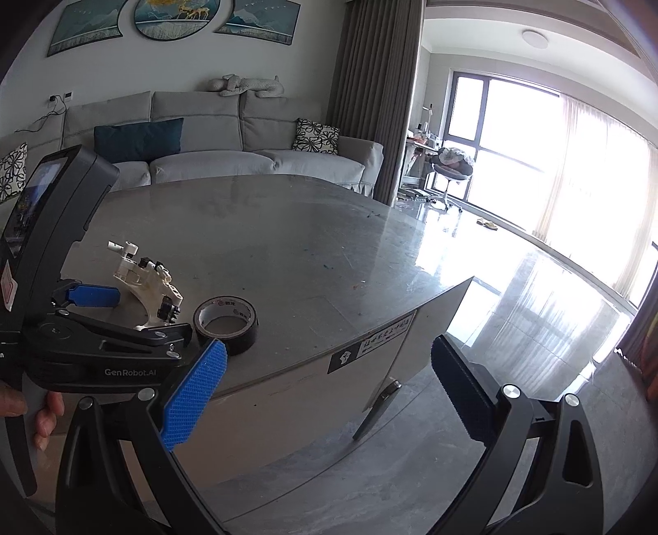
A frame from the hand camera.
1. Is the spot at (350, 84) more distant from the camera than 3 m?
No.
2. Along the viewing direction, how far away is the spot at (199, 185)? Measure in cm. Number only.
57.6
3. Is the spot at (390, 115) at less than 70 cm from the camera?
No.
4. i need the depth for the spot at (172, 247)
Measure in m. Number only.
0.283
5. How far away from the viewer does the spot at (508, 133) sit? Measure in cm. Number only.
245.4
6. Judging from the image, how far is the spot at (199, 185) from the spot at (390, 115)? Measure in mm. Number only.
1908
